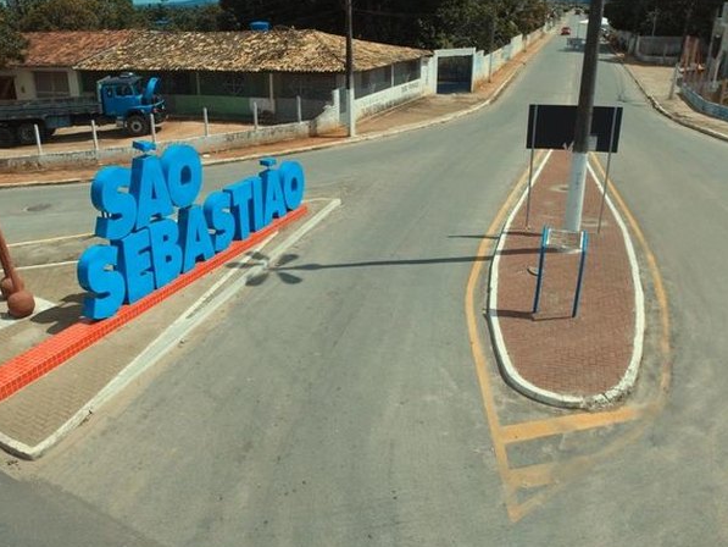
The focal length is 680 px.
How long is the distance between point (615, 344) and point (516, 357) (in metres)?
1.45

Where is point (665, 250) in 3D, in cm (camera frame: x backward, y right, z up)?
(-1413, 602, 45)

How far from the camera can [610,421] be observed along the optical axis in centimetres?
809

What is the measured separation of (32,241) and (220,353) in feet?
27.5

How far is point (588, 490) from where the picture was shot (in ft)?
22.6

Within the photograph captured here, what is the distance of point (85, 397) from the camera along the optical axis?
8.42m

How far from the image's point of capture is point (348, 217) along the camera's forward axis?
1676 centimetres

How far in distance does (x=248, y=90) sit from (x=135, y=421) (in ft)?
97.3

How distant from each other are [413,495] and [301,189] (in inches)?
432

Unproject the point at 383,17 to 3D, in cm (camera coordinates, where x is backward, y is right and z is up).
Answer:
(-4990, 137, 1864)

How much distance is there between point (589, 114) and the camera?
504 inches

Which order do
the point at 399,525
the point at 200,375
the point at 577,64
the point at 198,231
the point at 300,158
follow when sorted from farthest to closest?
the point at 577,64
the point at 300,158
the point at 198,231
the point at 200,375
the point at 399,525

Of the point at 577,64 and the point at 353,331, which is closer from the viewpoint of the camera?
the point at 353,331

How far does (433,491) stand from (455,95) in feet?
130

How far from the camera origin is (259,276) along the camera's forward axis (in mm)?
12775

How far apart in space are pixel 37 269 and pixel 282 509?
9.36 meters

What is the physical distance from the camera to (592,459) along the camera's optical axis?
739 cm

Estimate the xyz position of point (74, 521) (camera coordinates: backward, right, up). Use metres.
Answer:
(-6.34, -2.77, -2.37)

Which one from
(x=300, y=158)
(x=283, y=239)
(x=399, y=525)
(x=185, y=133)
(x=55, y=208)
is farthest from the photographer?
(x=185, y=133)

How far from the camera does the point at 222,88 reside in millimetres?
35933

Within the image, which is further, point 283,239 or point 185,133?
point 185,133

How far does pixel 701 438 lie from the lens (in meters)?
7.77

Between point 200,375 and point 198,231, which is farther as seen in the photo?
point 198,231
